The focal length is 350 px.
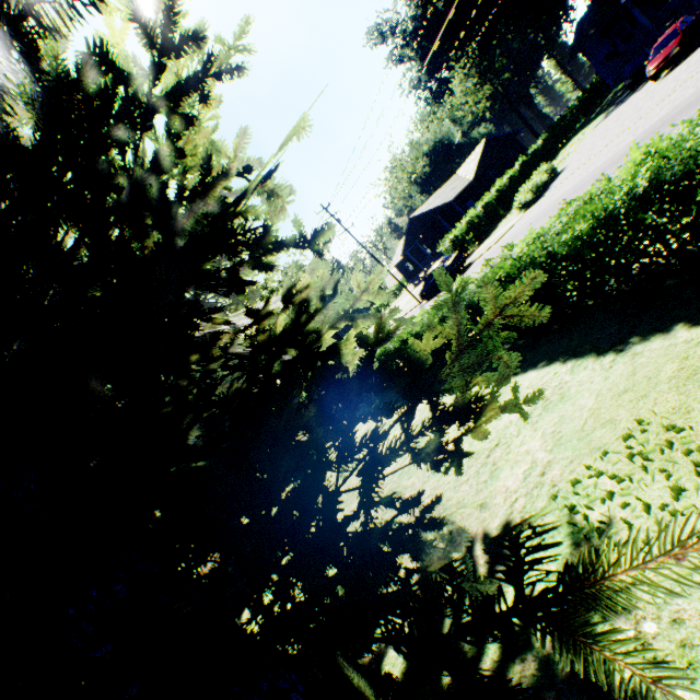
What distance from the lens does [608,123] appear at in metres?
23.5

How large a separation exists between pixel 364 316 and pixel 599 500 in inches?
151

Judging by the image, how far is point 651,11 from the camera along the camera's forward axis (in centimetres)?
2614

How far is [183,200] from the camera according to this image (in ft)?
11.3

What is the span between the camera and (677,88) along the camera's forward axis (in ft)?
49.7

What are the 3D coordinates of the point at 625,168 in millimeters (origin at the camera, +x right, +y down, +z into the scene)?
(4062, -2673, 5168)

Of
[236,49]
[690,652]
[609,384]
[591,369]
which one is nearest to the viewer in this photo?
[690,652]

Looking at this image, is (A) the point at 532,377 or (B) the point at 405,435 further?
(A) the point at 532,377

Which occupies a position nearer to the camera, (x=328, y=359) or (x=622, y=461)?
(x=622, y=461)

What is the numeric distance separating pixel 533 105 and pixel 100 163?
9660 cm

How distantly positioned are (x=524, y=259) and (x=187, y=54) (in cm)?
578

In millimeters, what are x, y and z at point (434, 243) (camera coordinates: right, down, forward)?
(11466, -14425, 47344)

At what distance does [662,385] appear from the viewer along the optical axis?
405 centimetres

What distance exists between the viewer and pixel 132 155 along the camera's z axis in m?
4.25

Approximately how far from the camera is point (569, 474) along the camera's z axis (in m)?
4.14

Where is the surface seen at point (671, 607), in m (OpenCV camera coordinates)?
(2.32, 1.86, 2.53)

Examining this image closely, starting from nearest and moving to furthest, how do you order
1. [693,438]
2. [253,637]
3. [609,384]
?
[253,637] < [693,438] < [609,384]

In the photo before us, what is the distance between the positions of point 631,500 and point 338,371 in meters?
3.05

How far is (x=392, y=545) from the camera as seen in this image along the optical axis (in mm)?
4004

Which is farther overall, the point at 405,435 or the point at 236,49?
the point at 236,49

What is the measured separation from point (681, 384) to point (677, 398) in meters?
0.22

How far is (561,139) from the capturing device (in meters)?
37.6

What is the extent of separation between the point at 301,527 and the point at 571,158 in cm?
3130
